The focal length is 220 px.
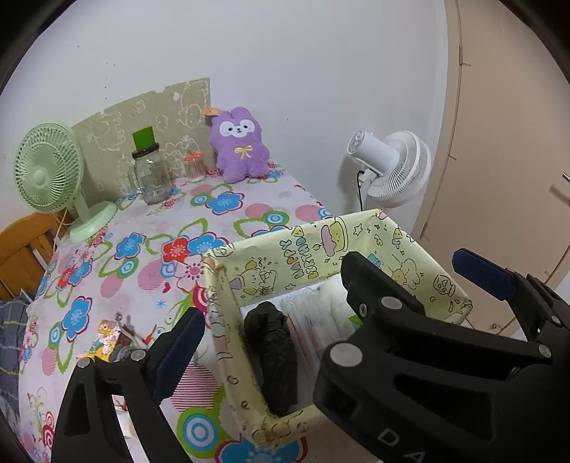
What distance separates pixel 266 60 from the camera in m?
0.452

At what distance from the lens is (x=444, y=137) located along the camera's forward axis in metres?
0.780

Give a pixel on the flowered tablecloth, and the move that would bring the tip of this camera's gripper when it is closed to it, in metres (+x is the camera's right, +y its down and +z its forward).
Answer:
(150,249), offset (-0.244, -0.034, 0.206)

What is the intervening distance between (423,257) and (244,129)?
1.629ft

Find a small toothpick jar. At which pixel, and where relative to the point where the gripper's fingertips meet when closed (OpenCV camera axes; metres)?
[194,166], offset (-0.242, -0.251, 0.378)

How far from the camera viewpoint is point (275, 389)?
0.149 metres

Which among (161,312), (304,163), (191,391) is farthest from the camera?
(304,163)

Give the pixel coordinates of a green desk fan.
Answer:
[53, 175]

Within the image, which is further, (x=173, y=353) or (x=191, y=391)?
(x=191, y=391)

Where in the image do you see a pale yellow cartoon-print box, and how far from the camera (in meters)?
(285,256), 0.215 meters

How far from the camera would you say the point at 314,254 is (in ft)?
0.754

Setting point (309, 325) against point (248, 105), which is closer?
point (309, 325)

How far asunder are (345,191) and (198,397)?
2.866 feet

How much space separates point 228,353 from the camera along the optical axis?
12.0 cm

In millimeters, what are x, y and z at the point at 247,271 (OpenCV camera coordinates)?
(-38, 22, 210)

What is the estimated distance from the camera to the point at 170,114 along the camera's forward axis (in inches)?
17.90

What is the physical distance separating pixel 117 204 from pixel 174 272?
411 millimetres

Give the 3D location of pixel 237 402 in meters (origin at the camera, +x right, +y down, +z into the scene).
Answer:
(-0.027, 0.084, 0.096)

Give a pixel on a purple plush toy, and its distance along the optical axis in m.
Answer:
(239, 146), 0.483 m

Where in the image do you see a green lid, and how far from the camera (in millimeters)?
(144, 139), 371 millimeters

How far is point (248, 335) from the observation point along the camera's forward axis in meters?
0.183

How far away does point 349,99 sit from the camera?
61.6cm

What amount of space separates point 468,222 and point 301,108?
3.012 ft
